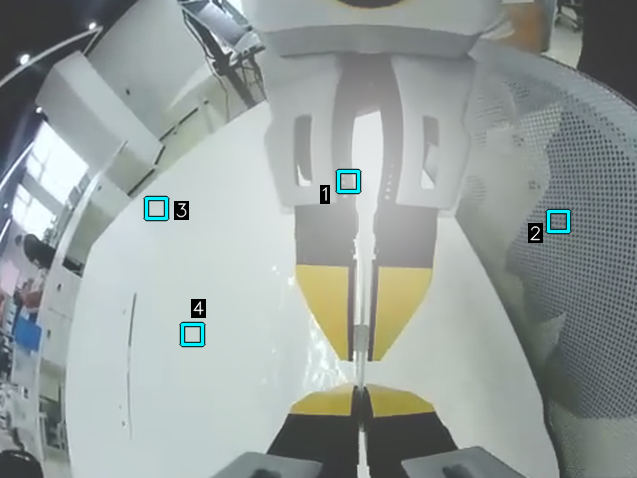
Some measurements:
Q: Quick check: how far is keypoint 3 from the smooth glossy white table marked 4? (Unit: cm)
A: 44.4 centimeters
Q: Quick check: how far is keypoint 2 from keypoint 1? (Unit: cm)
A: 17.5 centimeters
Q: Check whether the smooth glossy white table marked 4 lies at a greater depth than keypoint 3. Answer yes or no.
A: No
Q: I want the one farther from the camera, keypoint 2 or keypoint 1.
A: Keypoint 2
